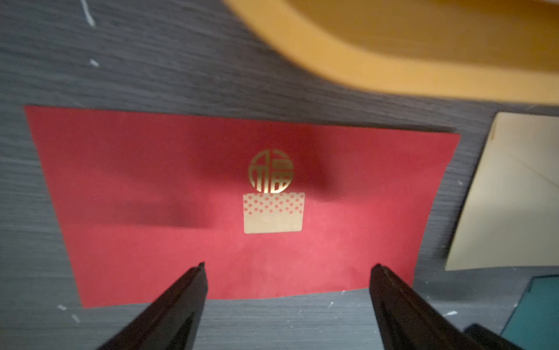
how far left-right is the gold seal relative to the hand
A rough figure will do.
left by 1 centimeter
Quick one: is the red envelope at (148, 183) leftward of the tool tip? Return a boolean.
true
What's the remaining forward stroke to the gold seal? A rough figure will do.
around 3 centimeters
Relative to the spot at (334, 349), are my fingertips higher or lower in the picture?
higher
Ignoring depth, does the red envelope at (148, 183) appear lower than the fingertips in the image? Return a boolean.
false
